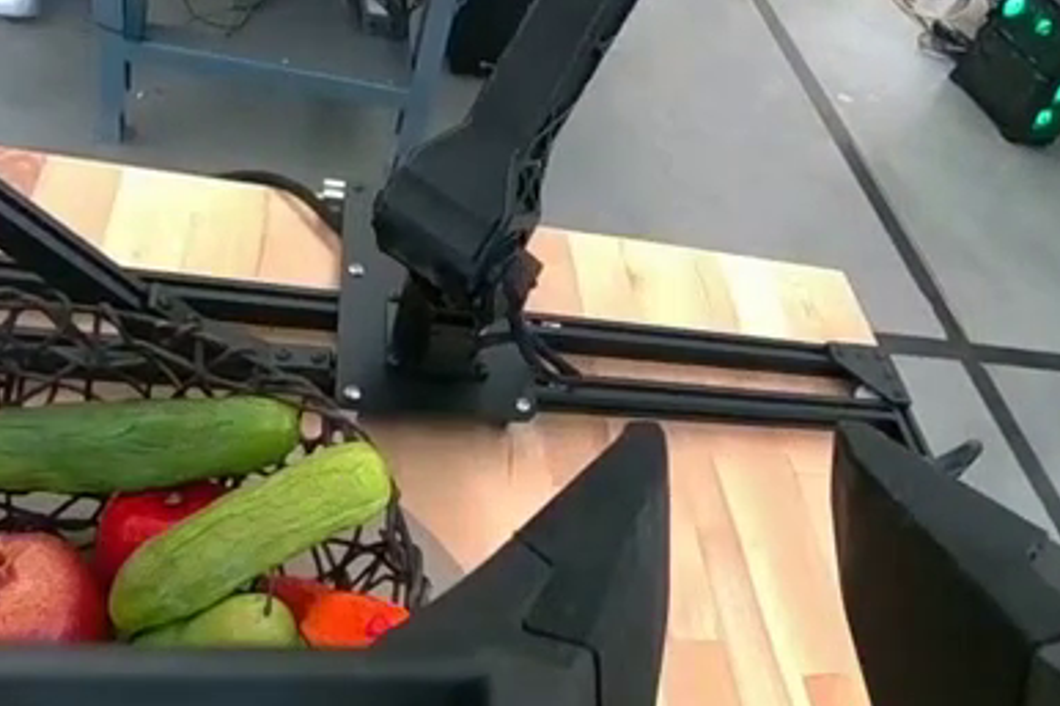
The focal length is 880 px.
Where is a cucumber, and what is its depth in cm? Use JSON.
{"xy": [97, 446], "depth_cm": 38.4}
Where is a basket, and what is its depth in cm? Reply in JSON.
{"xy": [6, 347], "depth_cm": 41.6}
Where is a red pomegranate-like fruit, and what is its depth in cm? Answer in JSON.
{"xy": [1, 589], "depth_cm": 32.6}
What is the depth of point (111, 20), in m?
1.542
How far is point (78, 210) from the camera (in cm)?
57.8
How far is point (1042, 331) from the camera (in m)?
2.608
